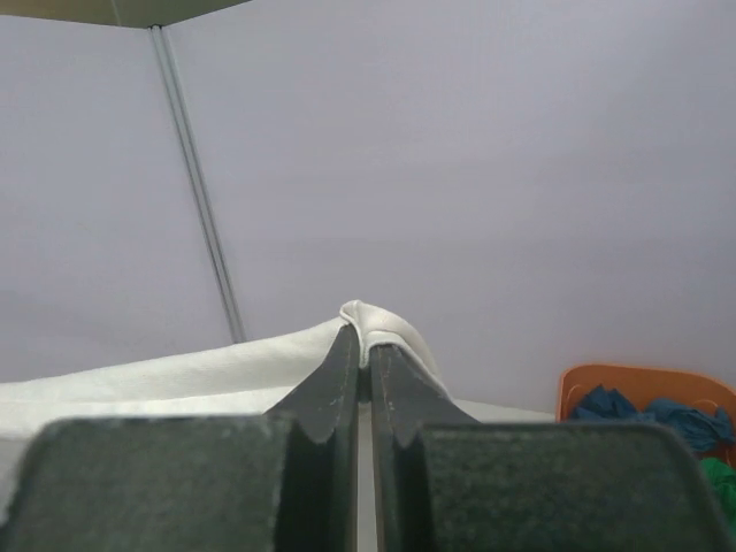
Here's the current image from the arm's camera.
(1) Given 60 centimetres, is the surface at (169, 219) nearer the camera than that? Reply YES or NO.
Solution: NO.
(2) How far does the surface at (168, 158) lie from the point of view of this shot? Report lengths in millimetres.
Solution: Roughly 1083 millimetres.
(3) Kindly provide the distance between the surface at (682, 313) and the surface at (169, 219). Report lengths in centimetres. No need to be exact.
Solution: Roughly 112 centimetres.
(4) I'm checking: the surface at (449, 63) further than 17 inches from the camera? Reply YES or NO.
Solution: YES.
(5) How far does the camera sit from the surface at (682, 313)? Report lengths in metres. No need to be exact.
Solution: Roughly 0.80 metres.
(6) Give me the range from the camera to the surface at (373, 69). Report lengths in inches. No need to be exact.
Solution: Roughly 34 inches.
